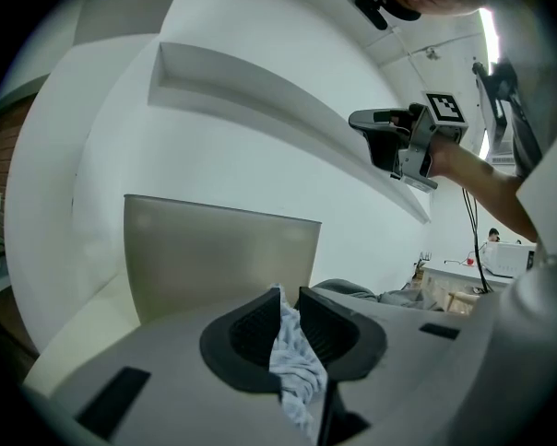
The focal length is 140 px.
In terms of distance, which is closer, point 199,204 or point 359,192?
point 199,204

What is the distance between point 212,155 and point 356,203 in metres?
0.822

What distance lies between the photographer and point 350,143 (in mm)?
652

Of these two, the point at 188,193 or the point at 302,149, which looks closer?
the point at 188,193

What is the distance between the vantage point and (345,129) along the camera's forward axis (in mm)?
555

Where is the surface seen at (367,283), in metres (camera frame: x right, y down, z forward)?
(0.748, 0.516, 0.995)

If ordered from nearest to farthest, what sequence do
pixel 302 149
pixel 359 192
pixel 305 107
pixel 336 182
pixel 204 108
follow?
pixel 204 108
pixel 305 107
pixel 302 149
pixel 336 182
pixel 359 192

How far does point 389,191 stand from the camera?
3.583ft

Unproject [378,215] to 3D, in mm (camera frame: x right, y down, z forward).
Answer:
(820, -65, 986)

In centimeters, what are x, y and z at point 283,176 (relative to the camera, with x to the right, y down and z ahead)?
(2.0, -18.9, 54.7)

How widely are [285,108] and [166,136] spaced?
1.535 ft

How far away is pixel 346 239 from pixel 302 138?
0.605 meters

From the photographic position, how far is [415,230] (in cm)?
186.6

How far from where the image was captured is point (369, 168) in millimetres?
872

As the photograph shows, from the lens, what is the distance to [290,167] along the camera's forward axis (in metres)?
0.558

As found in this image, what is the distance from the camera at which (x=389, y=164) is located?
19.6 cm

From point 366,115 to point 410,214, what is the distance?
231.8cm

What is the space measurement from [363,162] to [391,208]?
67.2cm

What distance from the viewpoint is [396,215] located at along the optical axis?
122.0 cm

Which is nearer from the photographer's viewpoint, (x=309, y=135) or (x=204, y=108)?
(x=204, y=108)

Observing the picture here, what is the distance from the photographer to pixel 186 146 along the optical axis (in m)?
0.371

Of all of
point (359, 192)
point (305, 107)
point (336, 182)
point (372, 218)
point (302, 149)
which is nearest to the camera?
point (305, 107)

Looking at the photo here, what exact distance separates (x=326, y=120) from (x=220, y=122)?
1.469 ft
